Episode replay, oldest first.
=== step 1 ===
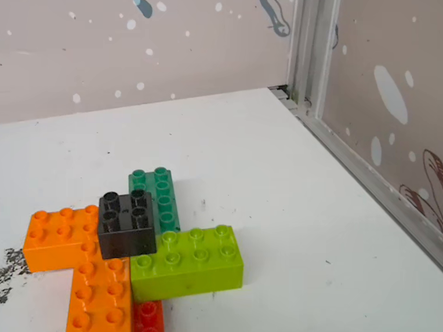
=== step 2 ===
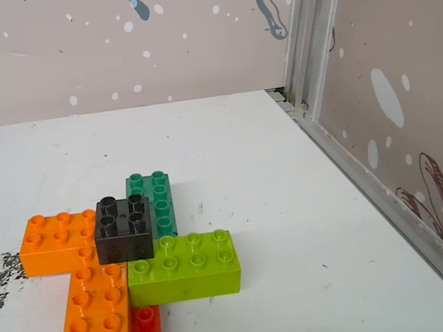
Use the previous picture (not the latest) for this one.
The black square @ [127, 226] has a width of 3.3cm.
